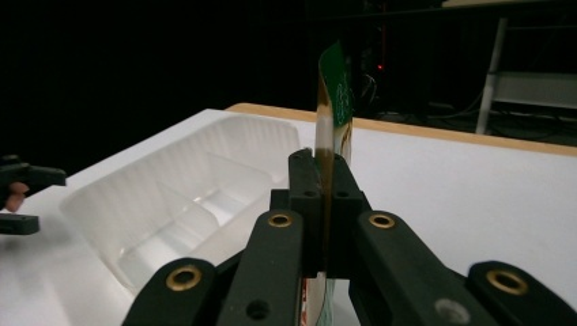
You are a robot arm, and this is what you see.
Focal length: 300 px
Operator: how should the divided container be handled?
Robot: gently by the rim, so the thin plastic doesn't bend
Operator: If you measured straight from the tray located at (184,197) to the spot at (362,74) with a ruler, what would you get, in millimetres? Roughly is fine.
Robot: 1809mm
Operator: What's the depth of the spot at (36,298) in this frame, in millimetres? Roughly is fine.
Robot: 308mm
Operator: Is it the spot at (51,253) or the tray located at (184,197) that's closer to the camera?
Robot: The tray located at (184,197)
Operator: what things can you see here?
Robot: a clear plastic tray with compartments, a thin packet with a green top held in a black gripper, part of another black gripper on the left, and a white table.
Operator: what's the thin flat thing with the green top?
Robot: looks like a packet
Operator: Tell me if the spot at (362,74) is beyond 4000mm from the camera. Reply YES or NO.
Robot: NO
